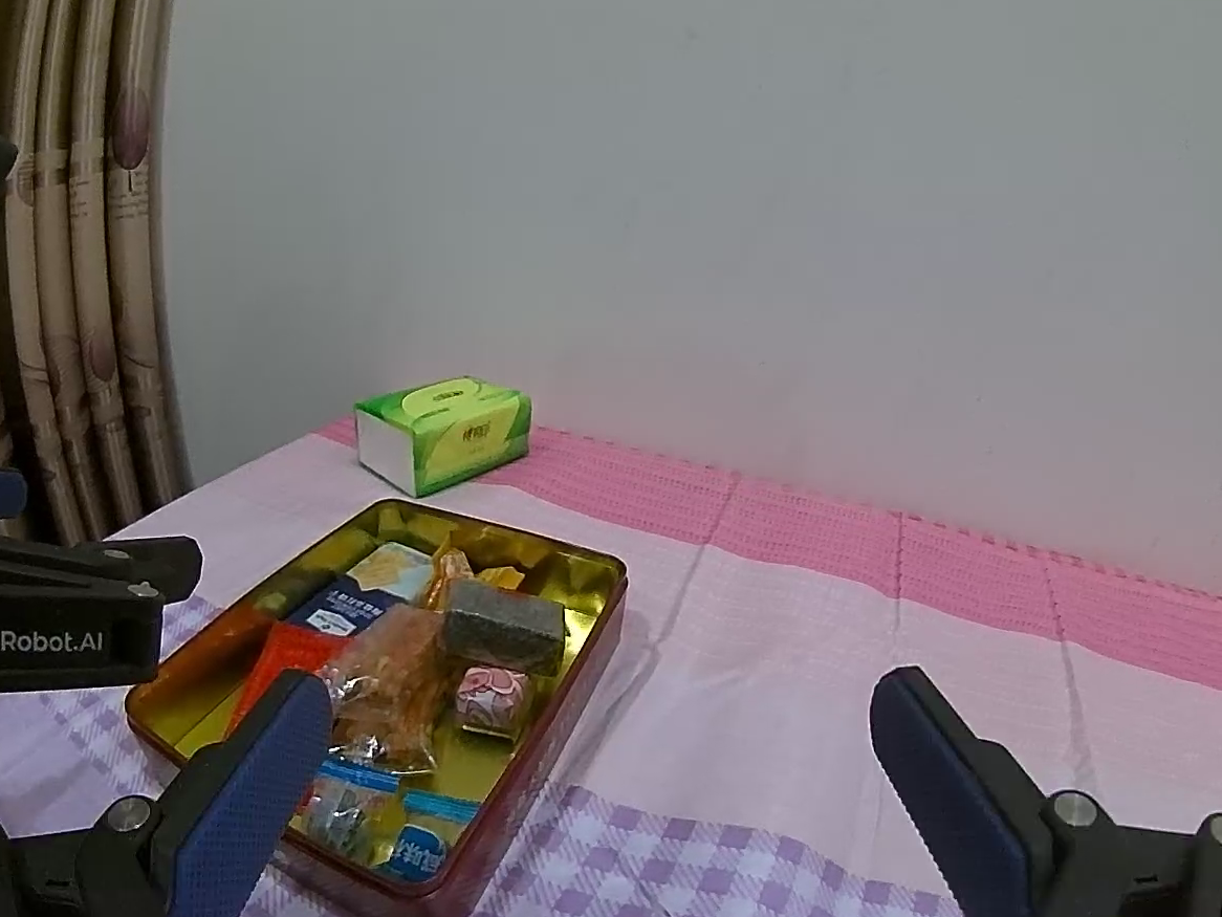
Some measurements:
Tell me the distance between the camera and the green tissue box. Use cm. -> 51.4 cm
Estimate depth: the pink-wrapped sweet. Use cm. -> 29.9 cm
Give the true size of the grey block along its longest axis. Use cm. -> 6.1 cm
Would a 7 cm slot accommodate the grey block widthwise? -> Yes
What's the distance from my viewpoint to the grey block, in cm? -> 30.6 cm
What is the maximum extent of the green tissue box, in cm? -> 16.1 cm
